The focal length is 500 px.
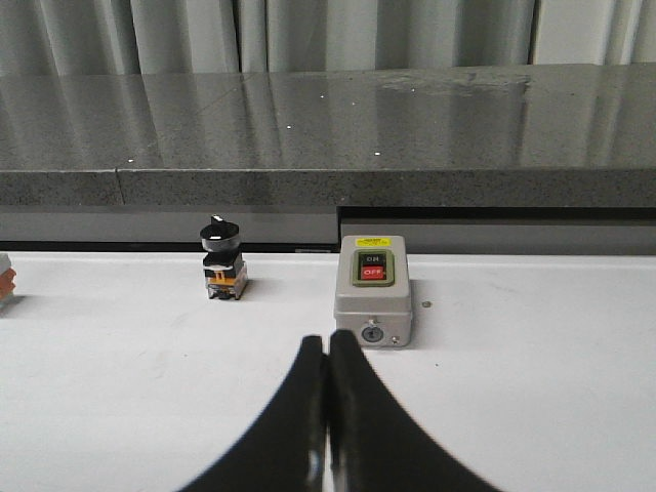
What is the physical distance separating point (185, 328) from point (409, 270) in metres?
0.219

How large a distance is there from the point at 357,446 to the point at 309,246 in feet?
1.560

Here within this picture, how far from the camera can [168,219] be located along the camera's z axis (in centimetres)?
54.1

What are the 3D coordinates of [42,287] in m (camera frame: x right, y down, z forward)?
(-0.276, 0.052, 0.497)

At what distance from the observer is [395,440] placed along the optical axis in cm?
7.1

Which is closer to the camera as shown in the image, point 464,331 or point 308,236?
point 464,331

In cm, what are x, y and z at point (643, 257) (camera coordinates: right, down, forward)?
(31.3, 2.3, 50.1)

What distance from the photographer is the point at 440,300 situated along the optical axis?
45.0 centimetres

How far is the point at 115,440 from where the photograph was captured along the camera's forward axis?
1.069 feet

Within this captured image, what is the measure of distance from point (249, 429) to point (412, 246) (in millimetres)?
466

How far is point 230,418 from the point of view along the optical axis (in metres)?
0.339

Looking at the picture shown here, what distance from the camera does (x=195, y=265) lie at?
0.524m

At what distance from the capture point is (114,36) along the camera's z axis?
1063mm

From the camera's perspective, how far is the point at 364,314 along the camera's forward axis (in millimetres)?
378

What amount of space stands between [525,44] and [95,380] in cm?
98.9

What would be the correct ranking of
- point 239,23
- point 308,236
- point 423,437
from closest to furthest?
point 423,437 → point 308,236 → point 239,23

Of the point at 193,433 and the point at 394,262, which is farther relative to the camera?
the point at 394,262

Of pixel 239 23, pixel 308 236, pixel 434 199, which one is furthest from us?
pixel 239 23

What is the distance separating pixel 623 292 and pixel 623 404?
14.7 cm

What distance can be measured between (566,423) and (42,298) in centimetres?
45.2

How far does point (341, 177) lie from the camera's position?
0.491m

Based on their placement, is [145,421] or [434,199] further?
[434,199]

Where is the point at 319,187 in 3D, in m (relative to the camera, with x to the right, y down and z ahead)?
(-0.005, -0.046, 0.498)
